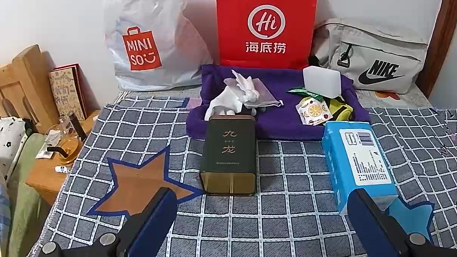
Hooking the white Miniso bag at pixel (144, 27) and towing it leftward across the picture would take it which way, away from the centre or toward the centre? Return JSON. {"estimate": "away from the centre"}
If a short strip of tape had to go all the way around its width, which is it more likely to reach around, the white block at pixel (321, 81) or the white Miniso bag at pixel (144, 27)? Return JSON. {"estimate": "the white block"}
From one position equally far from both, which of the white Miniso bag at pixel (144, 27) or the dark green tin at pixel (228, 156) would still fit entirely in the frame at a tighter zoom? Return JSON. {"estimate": "the dark green tin"}
